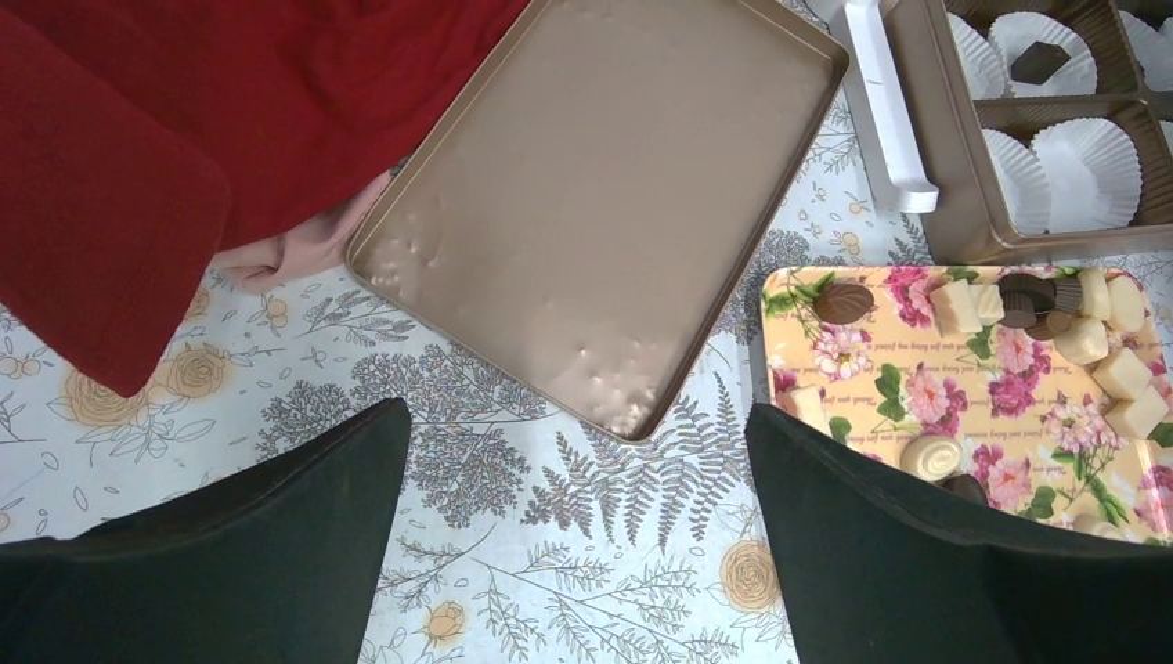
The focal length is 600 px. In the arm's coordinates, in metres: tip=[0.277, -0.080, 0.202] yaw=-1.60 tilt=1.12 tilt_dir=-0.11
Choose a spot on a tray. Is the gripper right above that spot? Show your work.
Tray: at (563, 227)
Where the gripper would land: (525, 452)
Gap right in the picture ≈ 0.019 m
Gap up in the picture ≈ 0.136 m
Picture right, in the arm's axes = (cos(yaw), sin(yaw)) = (cos(-1.60), sin(-1.60)) = (-0.029, -1.000)
Picture up, in the arm's axes = (-sin(yaw), cos(yaw)) = (1.000, -0.029)
Move = gap right * picture right + gap up * picture up = 0.019 * (-0.029, -1.000) + 0.136 * (1.000, -0.029) = (0.135, -0.023) m
New position = tip + move = (0.277, -0.080) + (0.135, -0.023) = (0.412, -0.103) m
Distance to move = sqrt(0.135^2 + (-0.023)^2) = 0.137 m
Lined up (within 0.02 m)? 0.137 >= 0.02, so no
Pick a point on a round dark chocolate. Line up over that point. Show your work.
Round dark chocolate: at (844, 300)
Where the gripper would land: (525, 452)
Gap right in the picture ≈ 0.194 m
Gap up in the picture ≈ 0.094 m
Picture right, in the arm's axes = (cos(yaw), sin(yaw)) = (cos(-1.60), sin(-1.60)) = (-0.029, -1.000)
Picture up, in the arm's axes = (-sin(yaw), cos(yaw)) = (1.000, -0.029)
Move = gap right * picture right + gap up * picture up = 0.194 * (-0.029, -1.000) + 0.094 * (1.000, -0.029) = (0.088, -0.197) m
New position = tip + move = (0.277, -0.080) + (0.088, -0.197) = (0.365, -0.277) m
Distance to move = sqrt(0.088^2 + (-0.197)^2) = 0.216 m
Already lined up (within 0.02 m)? 0.216 >= 0.02, so no
